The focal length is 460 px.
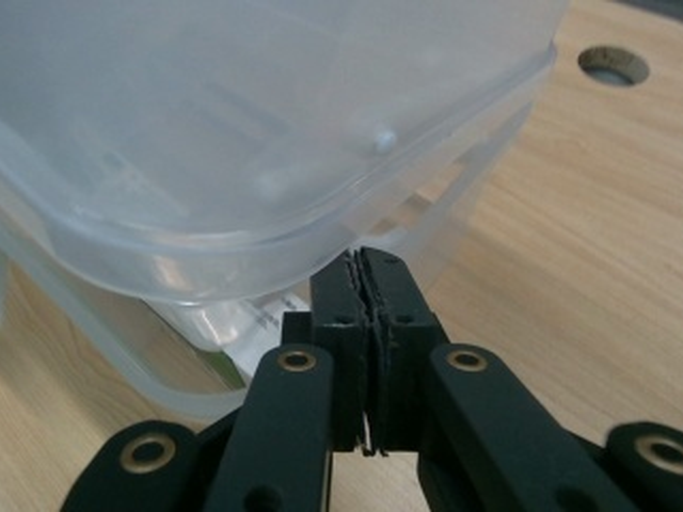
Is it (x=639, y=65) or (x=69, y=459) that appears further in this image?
(x=639, y=65)

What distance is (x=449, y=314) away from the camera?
0.796 ft

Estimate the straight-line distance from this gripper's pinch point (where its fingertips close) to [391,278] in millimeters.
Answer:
16

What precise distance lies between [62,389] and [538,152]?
1.013 ft

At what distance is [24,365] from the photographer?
8.86 inches

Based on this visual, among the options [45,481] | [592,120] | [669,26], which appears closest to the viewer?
[45,481]

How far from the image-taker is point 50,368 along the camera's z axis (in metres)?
0.225

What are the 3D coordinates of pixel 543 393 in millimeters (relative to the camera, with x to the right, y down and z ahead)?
(94, 64, 222)

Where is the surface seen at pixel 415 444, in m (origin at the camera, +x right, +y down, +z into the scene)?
(0.013, 0.034, 0.084)

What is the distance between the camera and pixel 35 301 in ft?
0.803

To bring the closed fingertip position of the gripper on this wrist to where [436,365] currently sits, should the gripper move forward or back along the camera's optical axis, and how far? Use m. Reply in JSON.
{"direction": "back", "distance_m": 0.040}

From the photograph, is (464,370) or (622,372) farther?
(622,372)

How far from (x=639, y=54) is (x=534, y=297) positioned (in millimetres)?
242

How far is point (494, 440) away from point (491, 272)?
0.211 m

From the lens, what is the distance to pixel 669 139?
0.314m

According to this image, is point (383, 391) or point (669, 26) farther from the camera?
point (669, 26)

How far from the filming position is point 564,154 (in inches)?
12.04

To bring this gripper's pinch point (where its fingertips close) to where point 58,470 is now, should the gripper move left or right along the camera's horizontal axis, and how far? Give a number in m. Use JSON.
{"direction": "left", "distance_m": 0.129}

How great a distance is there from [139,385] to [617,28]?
0.432 metres

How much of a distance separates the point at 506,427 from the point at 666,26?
45.0cm

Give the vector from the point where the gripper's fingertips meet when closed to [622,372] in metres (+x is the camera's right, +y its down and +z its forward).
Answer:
(0.131, 0.047, 0.115)

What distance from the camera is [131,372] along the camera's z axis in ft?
0.721

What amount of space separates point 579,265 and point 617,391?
0.069 m

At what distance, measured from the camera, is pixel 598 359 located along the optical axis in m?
0.231

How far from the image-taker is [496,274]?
0.842ft

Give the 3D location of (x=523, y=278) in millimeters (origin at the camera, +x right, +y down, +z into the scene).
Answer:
(98, 12, 256)

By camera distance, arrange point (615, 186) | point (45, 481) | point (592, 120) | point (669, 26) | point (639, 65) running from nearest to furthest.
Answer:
point (45, 481) < point (615, 186) < point (592, 120) < point (639, 65) < point (669, 26)
